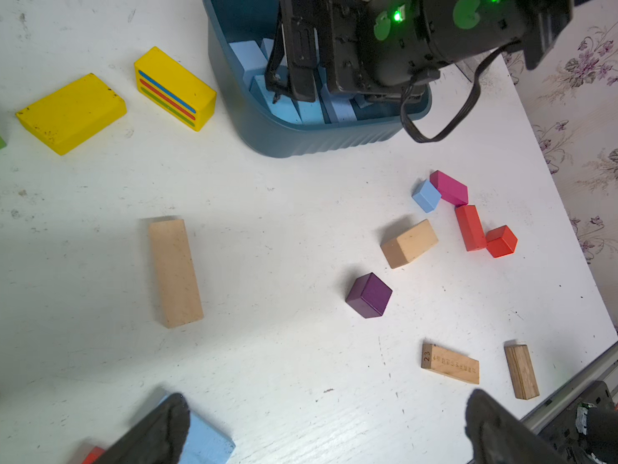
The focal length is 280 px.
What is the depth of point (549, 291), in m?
0.47
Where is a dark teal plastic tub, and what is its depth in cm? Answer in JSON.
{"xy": [240, 19], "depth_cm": 28.1}
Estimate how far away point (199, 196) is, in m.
0.25
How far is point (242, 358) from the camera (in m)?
0.23
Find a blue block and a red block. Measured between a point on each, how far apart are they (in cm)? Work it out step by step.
Blue block: pixel (426, 195), depth ~ 36.7 cm
Red block: pixel (468, 218), depth ~ 39.5 cm
Offset in the image plane ~ 7.3 cm
Depth offset = 39.5 - 36.7 = 2.8 cm
Total distance = sqrt(offset in the image plane**2 + depth offset**2) = sqrt(7.3**2 + 2.8**2) = 7.8 cm
